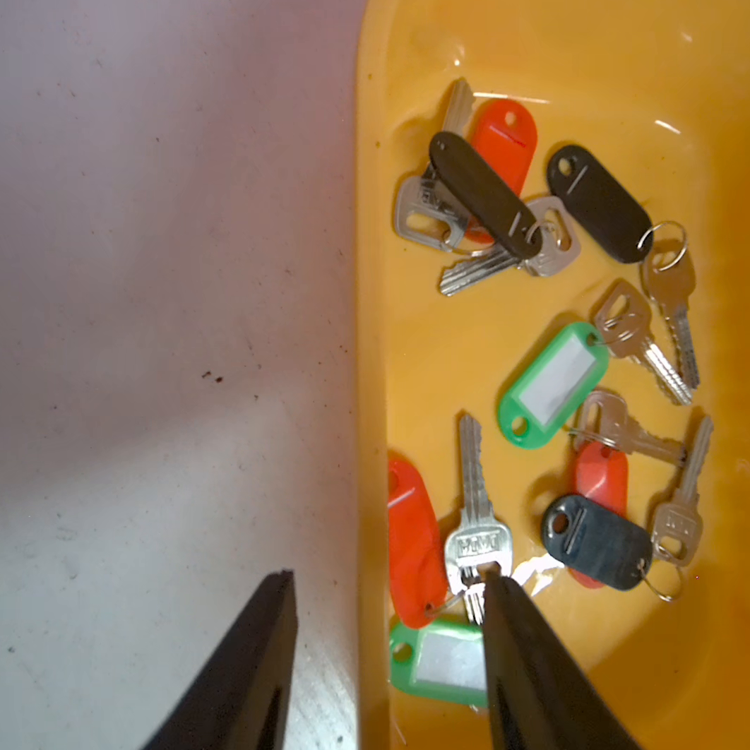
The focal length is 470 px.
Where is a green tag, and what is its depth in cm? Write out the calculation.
Location: (555, 385)
Endpoints: (508, 439), (599, 333)
Size in pixels = sqrt((599 - 508)^2 + (439 - 333)^2) = 140 px
Physical size ≈ 4.9 cm
Depth = focal length * physical size / size in pixels = 470 * 4.9 / 140 = 16.4 cm
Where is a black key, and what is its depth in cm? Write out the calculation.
Location: (597, 199)
Endpoints: (552, 154), (647, 253)
Size in pixels = sqrt((647 - 552)^2 + (253 - 154)^2) = 137 px
Physical size ≈ 4.9 cm
Depth = focal length * physical size / size in pixels = 470 * 4.9 / 137 = 16.8 cm
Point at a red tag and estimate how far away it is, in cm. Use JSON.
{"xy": [418, 585], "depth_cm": 15.1}
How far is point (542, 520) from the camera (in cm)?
16.3
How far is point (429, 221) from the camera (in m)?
0.160
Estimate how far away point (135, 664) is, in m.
0.135
